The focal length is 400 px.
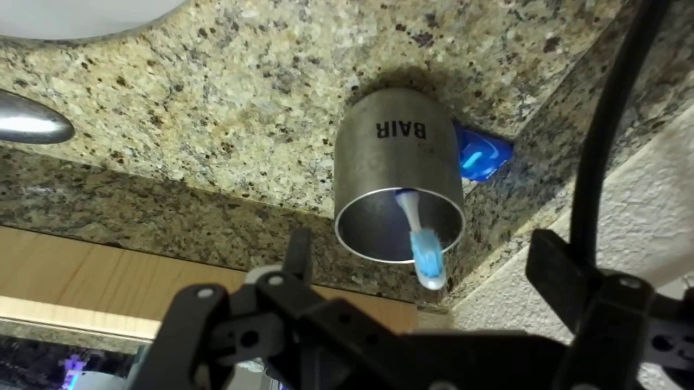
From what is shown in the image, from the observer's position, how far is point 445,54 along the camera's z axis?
0.267 metres

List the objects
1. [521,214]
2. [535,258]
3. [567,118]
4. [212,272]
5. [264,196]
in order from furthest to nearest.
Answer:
[264,196]
[212,272]
[521,214]
[567,118]
[535,258]

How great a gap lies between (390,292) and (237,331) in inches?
11.09

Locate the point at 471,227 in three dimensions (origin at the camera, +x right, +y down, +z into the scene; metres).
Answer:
(0.110, 0.027, 0.350)

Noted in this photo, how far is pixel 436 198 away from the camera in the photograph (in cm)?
22.7

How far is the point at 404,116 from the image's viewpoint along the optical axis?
9.65 inches

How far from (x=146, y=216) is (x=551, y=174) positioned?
0.333m

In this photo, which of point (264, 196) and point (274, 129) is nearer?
point (274, 129)

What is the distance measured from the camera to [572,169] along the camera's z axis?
0.813 feet

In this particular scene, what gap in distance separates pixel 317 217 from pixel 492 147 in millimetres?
187

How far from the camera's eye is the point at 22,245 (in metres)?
0.313

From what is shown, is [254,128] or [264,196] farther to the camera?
[264,196]

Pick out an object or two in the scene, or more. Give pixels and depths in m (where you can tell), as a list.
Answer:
- black cable (607,130)
- blue packet (484,155): 0.308 m
- toothbrush holder (398,146): 0.231 m

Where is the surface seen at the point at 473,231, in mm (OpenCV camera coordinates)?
(111, 30, 347)

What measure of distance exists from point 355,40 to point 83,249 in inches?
10.70

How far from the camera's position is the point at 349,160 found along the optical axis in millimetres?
248

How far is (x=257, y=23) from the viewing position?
0.263 meters

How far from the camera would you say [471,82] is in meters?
0.282
